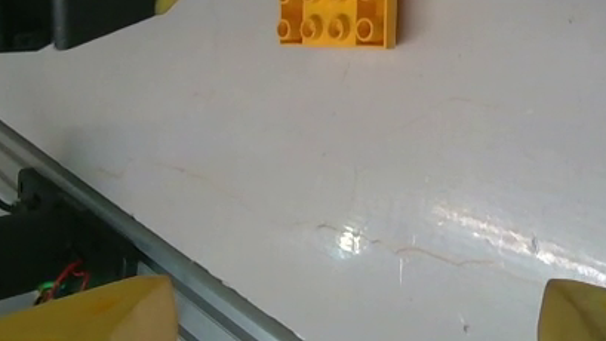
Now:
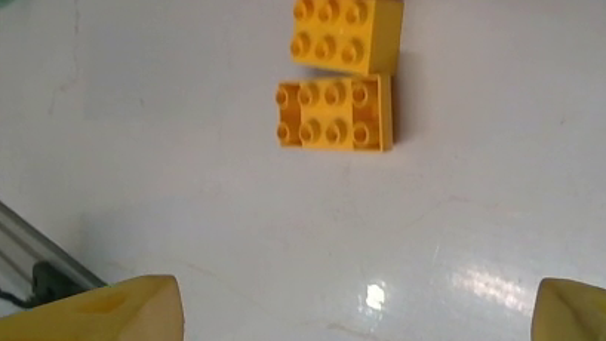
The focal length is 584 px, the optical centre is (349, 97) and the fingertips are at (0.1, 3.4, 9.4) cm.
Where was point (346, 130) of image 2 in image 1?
[349, 26]
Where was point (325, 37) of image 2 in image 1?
out of view
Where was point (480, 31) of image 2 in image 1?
out of view
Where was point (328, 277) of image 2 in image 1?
[320, 178]
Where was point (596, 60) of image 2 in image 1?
out of view
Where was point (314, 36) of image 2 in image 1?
out of view
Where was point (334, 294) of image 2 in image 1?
[325, 194]
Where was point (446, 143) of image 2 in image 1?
[451, 41]
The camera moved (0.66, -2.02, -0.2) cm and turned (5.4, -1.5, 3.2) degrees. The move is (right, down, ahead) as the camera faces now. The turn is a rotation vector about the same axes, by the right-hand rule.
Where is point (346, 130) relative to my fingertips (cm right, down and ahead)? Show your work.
Match in image 1: (349, 26)
Lens distortion: small
Corrected for the turn = (349, 26) rotated by (-5.4, 1.5, -3.2) degrees = (362, 81)
Parallax in y = 81 − 130 = -49 px
Pixels from centre = 81 − 97 = -16 px
Depth = (focal length × move down − pixels from centre × move ahead) / parallax = (584 × (-2.02) − (-16) × (-0.2)) / (-49) = (-1179.68 − 3.2) / (-49) = -1182.88 / (-49) = 24.1 cm
Right of the camera = (x − centre x) × depth / focal length = (346 − 349) × 24.1 / 584 = -0.1 cm
Down from the camera = (y − centre y) × depth / focal length = (130 − 97) × 24.1 / 584 = 1.4 cm
From the fingertips = (right, down, depth) − fingertips = (-0.1, 1.4, 24.1) − (0.1, 3.4, 9.4) = (-0.2, -2.0, 14.7) cm
Between the fingers? no
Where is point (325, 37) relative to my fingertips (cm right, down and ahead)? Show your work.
Match in image 1: out of view, so can't triangulate
Depth ≈ 25.1 cm
Right of the camera = (x − centre x) × depth / focal length = (325 − 349) × 25.1 / 584 = -1.0 cm
Down from the camera = (y − centre y) × depth / focal length = (37 − 97) × 25.1 / 584 = -2.6 cm
From the fingertips = (right, down, depth) − fingertips = (-1.0, -2.6, 25.1) − (0.1, 3.4, 9.4) = (-1.1, -6.0, 15.7) cm
Between the fingers? no
